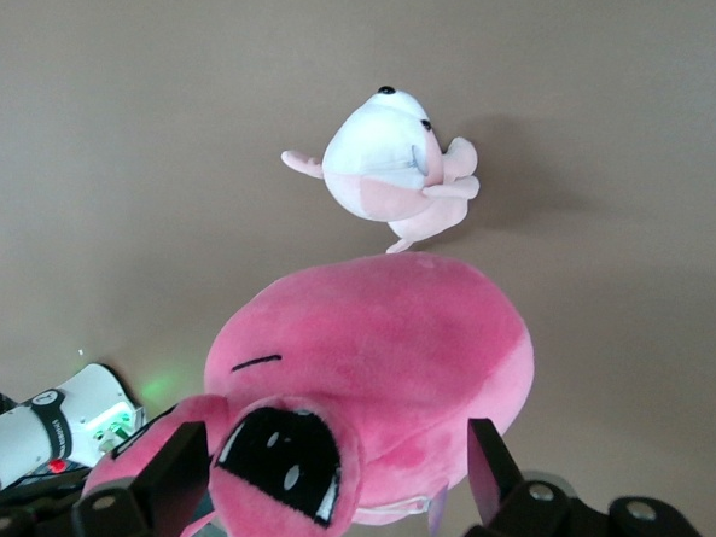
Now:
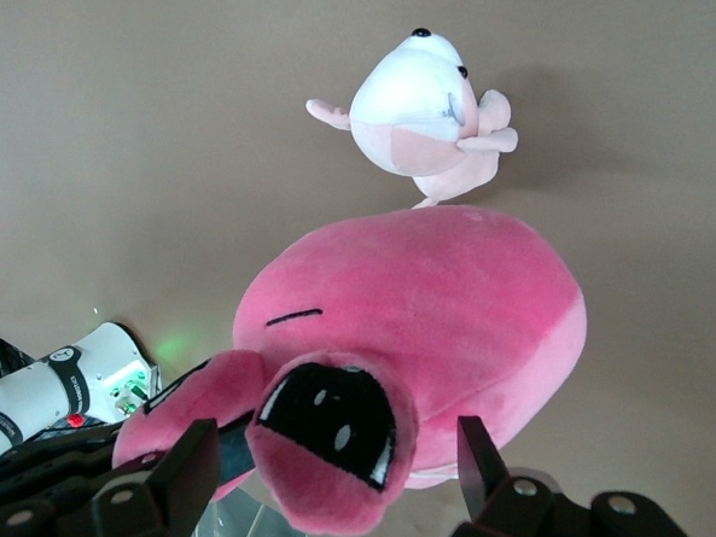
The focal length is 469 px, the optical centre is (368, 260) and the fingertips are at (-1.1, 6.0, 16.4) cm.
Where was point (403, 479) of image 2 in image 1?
[349, 515]
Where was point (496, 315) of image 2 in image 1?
[441, 358]
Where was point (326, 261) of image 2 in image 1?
[287, 309]
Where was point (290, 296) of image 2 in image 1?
[254, 342]
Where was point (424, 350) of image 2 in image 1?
[373, 392]
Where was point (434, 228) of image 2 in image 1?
[387, 276]
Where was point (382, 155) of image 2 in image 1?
[353, 202]
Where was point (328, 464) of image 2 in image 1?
[277, 503]
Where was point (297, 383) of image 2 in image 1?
[253, 426]
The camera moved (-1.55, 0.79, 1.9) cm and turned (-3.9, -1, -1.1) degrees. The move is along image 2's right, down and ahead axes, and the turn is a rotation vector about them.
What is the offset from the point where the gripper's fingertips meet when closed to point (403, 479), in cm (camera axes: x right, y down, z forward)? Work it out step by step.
In image 1: (349, 515)
Lens distortion: small
Corrected for the turn = (349, 515) rotated by (3.9, 1, 1.1) degrees = (353, 475)
Parallax in x = 353 - 403 = -50 px
Pixels from centre = 353 - 368 = -15 px
Depth = (focal length × move right - pixels from centre × move ahead) / parallax = (469 × (-1.55) - (-15) × 1.9) / (-50) = (-726.95 - (-28.5)) / (-50) = -698.45 / (-50) = 14.0 cm
Right of the camera = (x - centre x) × depth / focal length = (403 - 368) × 14.0 / 469 = 1.0 cm
Down from the camera = (y - centre y) × depth / focal length = (479 - 260) × 14.0 / 469 = 6.5 cm
From the fingertips = (right, down, depth) - fingertips = (1.0, 6.5, 14.0) - (-1.1, 6.0, 16.4) = (2.1, 0.5, -2.4) cm
Between the fingers? maybe
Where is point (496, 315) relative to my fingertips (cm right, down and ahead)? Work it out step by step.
In image 1: (441, 358)
Lens distortion: small
Corrected for the turn = (441, 358) rotated by (3.9, 1, 1.1) degrees = (447, 327)
Parallax in x = 447 - 496 = -49 px
Pixels from centre = 447 - 368 = 79 px
Depth = (focal length × move right - pixels from centre × move ahead) / parallax = (469 × (-1.55) - 79 × 1.9) / (-49) = (-726.95 - 150.1) / (-49) = -877.05 / (-49) = 17.9 cm
Right of the camera = (x - centre x) × depth / focal length = (496 - 368) × 17.9 / 469 = 4.9 cm
Down from the camera = (y - centre y) × depth / focal length = (315 - 260) × 17.9 / 469 = 2.1 cm
From the fingertips = (right, down, depth) - fingertips = (4.9, 2.1, 17.9) - (-1.1, 6.0, 16.4) = (6.0, -3.9, 1.5) cm
Between the fingers? no
